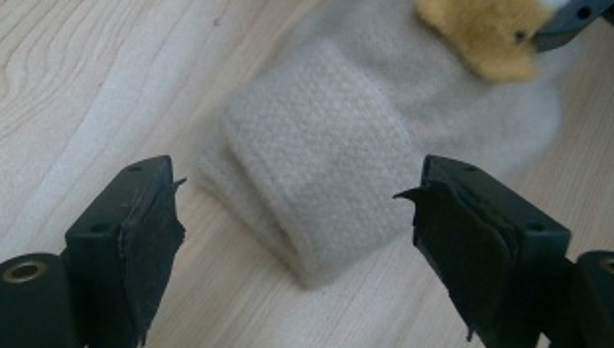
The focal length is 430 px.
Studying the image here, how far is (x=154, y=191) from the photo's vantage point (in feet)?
0.296

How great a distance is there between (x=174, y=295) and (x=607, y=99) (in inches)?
10.29

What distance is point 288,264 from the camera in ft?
0.573

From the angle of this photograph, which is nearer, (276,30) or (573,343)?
(573,343)

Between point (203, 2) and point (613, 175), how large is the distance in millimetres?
233

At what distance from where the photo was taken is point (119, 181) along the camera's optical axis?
0.300ft

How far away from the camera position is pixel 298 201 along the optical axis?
166 mm

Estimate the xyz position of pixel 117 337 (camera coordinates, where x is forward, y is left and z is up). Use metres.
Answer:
(0.074, 0.035, -0.030)

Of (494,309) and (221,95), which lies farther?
(221,95)

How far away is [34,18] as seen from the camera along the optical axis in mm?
178

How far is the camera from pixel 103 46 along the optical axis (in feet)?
0.602

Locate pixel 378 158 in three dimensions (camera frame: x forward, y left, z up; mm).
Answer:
(172, -28, 6)

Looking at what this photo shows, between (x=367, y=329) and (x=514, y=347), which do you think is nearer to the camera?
(x=514, y=347)

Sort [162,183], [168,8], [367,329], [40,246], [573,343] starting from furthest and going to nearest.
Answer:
[168,8] > [367,329] > [40,246] > [162,183] > [573,343]

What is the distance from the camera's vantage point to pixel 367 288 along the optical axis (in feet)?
0.599

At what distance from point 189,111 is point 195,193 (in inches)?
1.49

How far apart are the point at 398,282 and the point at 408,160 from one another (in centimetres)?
5.4

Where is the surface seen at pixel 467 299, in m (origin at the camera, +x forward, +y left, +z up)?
(0.088, -0.032, -0.026)

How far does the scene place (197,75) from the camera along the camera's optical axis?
0.192 metres

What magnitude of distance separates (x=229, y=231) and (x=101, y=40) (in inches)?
4.02

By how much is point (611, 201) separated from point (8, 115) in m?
0.292

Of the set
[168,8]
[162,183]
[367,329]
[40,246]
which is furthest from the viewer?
[168,8]

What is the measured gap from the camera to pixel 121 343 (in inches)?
2.94
